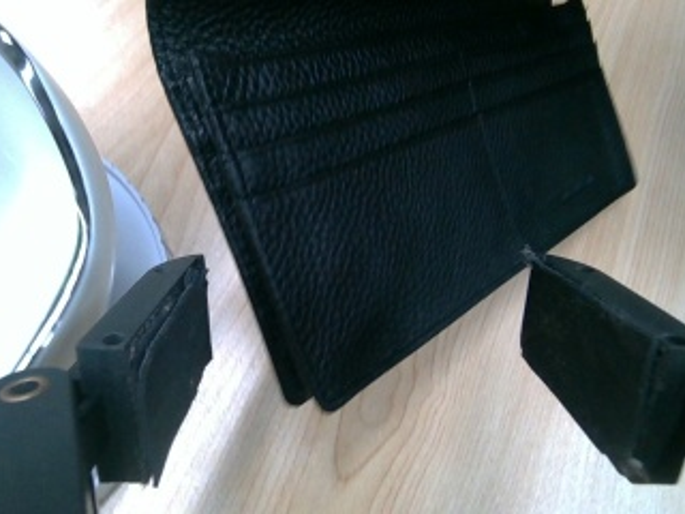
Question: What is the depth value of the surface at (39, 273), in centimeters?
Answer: 15.1 centimeters

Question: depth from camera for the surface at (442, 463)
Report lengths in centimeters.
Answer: 16.1 centimeters

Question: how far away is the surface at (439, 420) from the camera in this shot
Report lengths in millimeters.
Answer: 167 millimeters

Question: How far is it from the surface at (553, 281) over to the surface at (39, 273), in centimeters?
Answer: 15.5 centimeters

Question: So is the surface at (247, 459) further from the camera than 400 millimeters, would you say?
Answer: no

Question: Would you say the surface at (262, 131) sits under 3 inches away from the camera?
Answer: no

